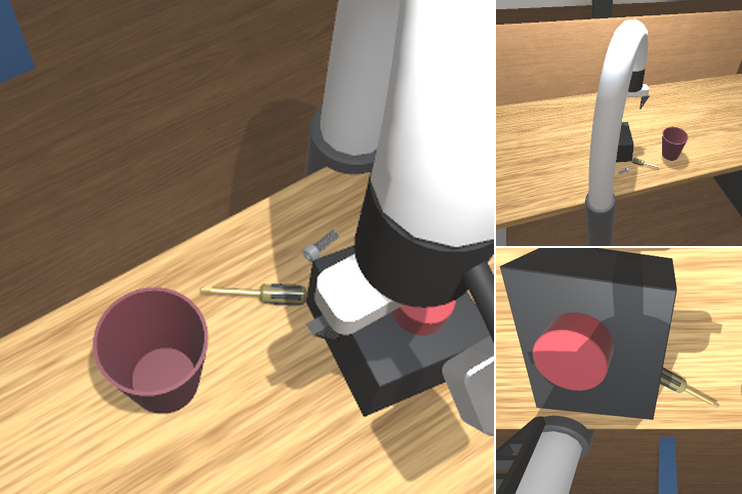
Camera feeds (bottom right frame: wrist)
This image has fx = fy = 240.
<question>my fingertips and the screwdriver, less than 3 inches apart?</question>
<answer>no</answer>
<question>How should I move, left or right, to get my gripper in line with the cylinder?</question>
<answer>left</answer>
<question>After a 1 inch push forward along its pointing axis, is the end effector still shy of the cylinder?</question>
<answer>yes</answer>
